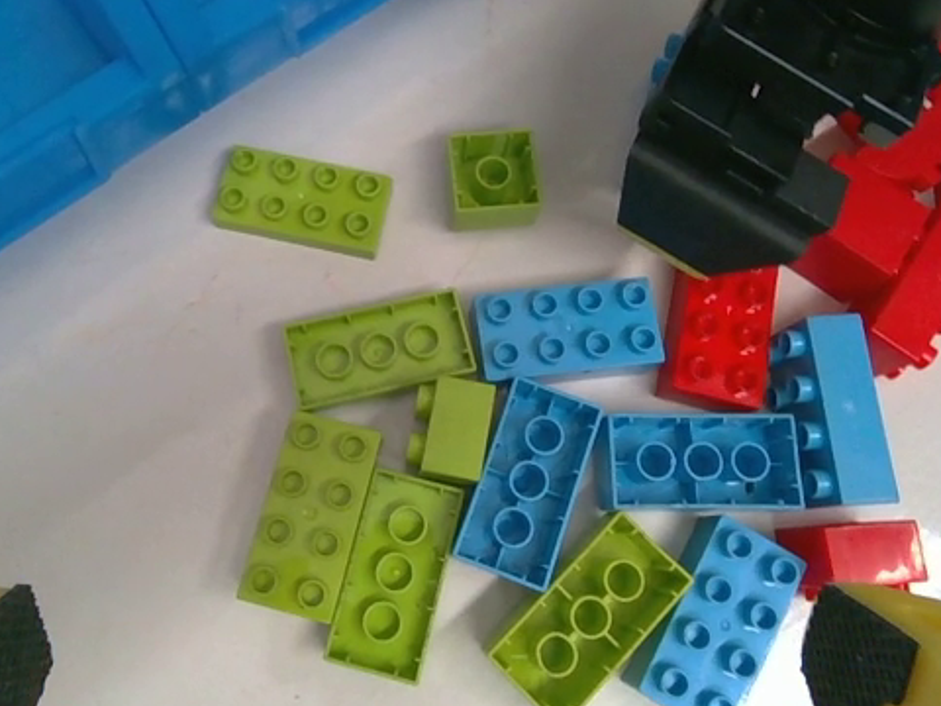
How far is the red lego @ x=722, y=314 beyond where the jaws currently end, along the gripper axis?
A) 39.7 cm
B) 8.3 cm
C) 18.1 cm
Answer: C
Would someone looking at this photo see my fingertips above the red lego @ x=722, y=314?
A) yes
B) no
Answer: B
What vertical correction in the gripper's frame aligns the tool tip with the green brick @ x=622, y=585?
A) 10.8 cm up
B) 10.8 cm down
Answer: B
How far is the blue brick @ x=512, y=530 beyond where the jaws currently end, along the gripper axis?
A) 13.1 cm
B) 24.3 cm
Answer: A
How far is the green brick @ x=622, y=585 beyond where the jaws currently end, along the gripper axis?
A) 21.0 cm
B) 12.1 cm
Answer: B
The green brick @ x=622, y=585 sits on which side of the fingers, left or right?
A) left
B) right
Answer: B
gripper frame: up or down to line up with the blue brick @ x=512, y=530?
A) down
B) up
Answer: A
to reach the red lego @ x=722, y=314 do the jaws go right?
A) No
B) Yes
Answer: B
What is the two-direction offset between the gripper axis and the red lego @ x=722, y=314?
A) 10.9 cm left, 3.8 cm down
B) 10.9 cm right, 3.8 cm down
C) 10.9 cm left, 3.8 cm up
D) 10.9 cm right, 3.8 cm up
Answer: B
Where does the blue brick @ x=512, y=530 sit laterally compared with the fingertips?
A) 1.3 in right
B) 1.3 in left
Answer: A
